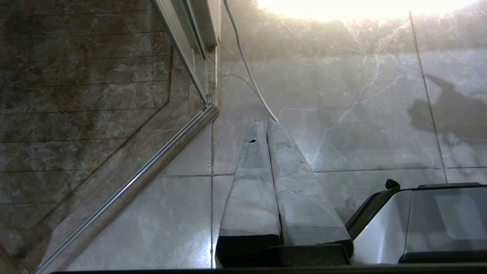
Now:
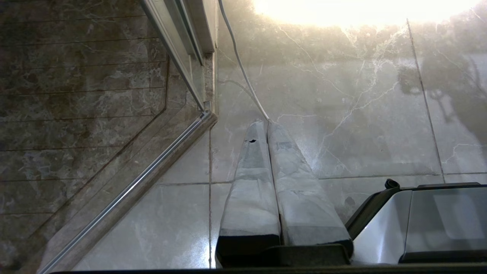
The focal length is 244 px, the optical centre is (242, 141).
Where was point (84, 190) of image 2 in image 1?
[88, 181]
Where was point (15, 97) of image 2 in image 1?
[21, 90]
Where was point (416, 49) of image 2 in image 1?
[419, 43]
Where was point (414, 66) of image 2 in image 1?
[416, 61]
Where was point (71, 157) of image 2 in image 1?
[76, 149]
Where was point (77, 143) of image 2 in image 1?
[81, 135]
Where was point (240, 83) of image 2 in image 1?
[243, 77]
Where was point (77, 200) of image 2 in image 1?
[81, 191]
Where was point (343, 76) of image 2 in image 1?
[345, 70]
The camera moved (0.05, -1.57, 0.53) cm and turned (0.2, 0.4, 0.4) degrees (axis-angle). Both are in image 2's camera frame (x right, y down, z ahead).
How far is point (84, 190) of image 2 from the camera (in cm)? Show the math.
In image 1: (88, 181)
Lens distortion: small
Corrected for the turn = (88, 181) rotated by (-0.2, -0.4, -0.4) degrees = (86, 183)
Disparity in y = 183 − 190 = -7 px, too small to triangulate
Depth by eye ≈ 57.0 cm
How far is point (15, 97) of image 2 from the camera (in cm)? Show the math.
In image 1: (21, 90)
Lens distortion: small
Corrected for the turn = (21, 90) rotated by (-0.2, -0.4, -0.4) degrees = (18, 92)
Disparity in y = 92 − 97 = -5 px, too small to triangulate
Depth by eye ≈ 63.8 cm
